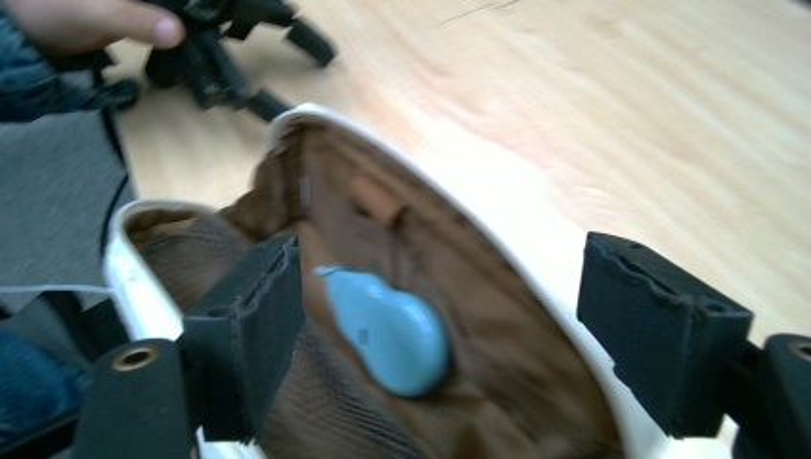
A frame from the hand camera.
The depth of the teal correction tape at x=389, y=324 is 8 in.
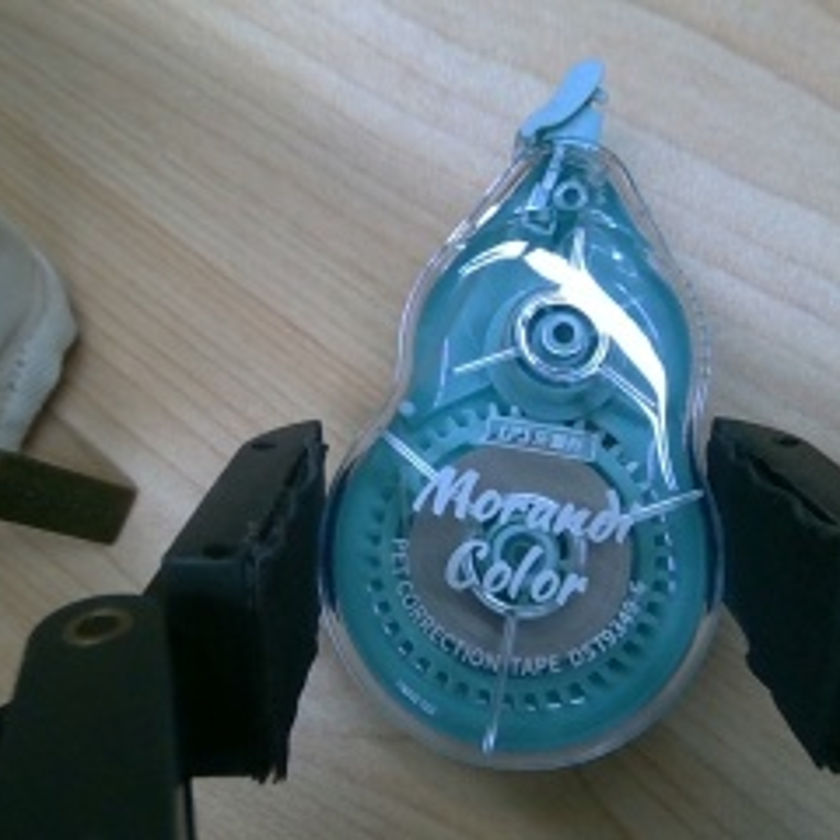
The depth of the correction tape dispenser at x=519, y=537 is 3 in.
